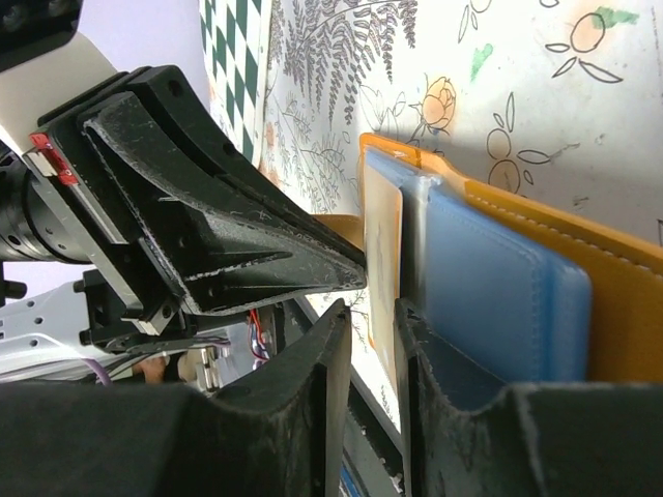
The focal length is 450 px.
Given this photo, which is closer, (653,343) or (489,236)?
(653,343)

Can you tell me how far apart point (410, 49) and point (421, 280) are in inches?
3.20

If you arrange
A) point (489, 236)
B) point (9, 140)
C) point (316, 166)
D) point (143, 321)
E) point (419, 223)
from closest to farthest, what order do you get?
point (489, 236) → point (419, 223) → point (9, 140) → point (143, 321) → point (316, 166)

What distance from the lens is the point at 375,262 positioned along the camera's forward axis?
7.23 inches

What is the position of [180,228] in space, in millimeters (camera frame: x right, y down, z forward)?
(-63, -9, 196)

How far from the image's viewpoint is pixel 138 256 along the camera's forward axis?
0.673 ft

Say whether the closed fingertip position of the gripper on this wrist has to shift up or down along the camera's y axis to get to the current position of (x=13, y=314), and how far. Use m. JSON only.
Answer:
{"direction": "down", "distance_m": 0.035}

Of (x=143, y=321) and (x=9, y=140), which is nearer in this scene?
(x=9, y=140)

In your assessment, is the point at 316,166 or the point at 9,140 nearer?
the point at 9,140

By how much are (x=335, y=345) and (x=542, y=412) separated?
0.269 ft

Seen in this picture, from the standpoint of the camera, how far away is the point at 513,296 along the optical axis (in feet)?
0.335

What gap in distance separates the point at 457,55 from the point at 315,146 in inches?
5.27

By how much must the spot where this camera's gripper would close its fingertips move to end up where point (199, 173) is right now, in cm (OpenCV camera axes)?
(-6.5, -5.0, 3.3)

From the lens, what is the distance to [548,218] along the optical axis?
0.103 meters

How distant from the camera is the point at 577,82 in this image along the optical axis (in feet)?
0.317

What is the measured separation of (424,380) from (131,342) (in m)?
0.375

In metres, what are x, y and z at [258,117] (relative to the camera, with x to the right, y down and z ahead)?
(-0.057, -0.104, 0.365)

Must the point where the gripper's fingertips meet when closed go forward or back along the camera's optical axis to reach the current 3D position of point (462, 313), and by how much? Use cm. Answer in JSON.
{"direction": "back", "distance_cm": 2.2}

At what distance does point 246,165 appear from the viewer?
0.200 m

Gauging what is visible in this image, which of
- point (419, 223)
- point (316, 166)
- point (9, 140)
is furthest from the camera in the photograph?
point (316, 166)

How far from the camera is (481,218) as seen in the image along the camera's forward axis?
114mm

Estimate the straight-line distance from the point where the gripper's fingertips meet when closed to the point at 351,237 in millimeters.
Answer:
71

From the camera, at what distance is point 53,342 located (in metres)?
0.389

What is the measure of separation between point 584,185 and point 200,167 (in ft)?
0.478

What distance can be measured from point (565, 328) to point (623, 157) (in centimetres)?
3.8

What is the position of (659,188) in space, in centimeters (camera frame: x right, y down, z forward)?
(6.6, -1.2, 8.3)

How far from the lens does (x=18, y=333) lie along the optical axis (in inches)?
15.29
